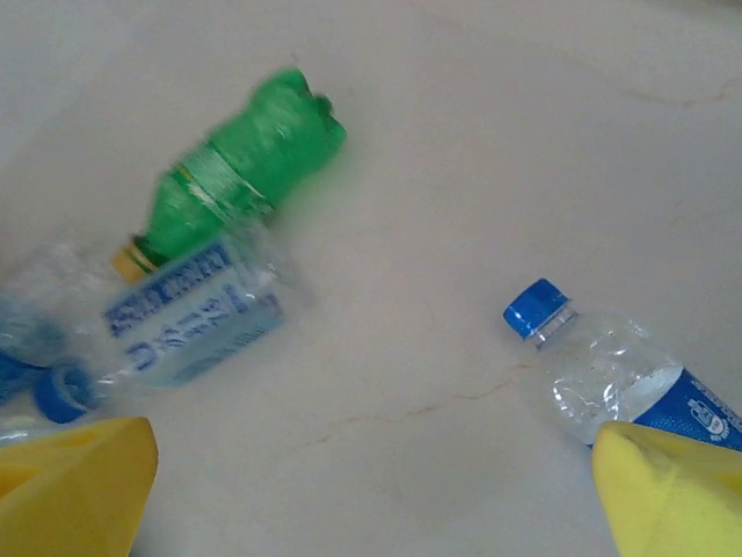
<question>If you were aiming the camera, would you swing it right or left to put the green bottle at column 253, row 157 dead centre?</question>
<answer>left</answer>
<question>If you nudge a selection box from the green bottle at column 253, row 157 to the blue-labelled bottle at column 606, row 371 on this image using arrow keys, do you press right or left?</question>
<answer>right</answer>
